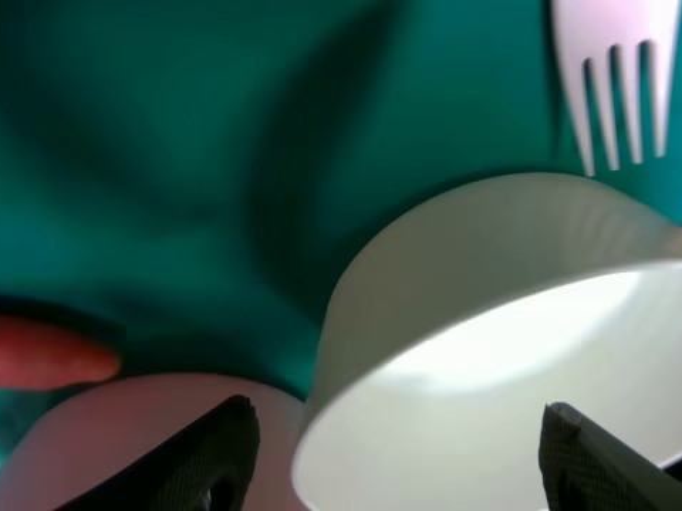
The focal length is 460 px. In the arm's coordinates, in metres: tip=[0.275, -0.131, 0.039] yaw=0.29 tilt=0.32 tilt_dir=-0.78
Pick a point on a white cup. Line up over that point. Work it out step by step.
White cup: at (520, 297)
Where the gripper would land: (372, 274)
Offset right in the picture ≈ 0.021 m
Offset up in the picture ≈ 0.035 m, after correcting for the viewing angle (in raw pixels, the point is below the landing spot)
Picture right, in the arm's axes = (cos(yaw), sin(yaw)) = (cos(0.29), sin(0.29)) = (0.958, 0.286)
Picture up, in the arm's axes = (-sin(yaw), cos(yaw)) = (-0.286, 0.958)
Move = offset right · picture right + offset up · picture up = 0.021 · (0.958, 0.286) + 0.035 · (-0.286, 0.958) = (0.010, 0.040) m
Goal = tip + move = (0.275, -0.131) + (0.010, 0.040) = (0.285, -0.091) m
Distance to move = √(0.010² + 0.040²) = 0.041 m
Lined up already (within 0.02 m)? 0.041 ≥ 0.02, so no
